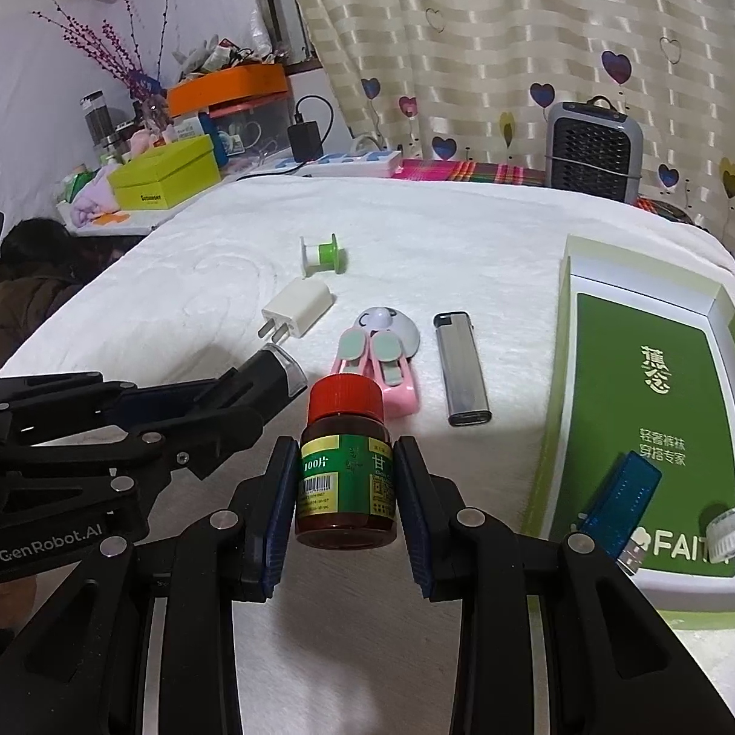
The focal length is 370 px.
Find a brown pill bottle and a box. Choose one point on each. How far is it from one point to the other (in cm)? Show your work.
Brown pill bottle: at (345, 490), depth ≈ 9.8 cm
Box: at (170, 173), depth ≈ 59.7 cm
Difference across the image ≈ 50.3 cm
Depth difference = 59.7 - 9.8 = 49.9 cm
Distance = √(difference across the image² + depth difference²) = √(50.3² + 49.9²) = 70.9 cm
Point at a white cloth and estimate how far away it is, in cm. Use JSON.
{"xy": [345, 651], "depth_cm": 11.0}
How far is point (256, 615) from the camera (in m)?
0.125
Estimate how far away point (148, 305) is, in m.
0.323
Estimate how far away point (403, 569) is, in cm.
13.3
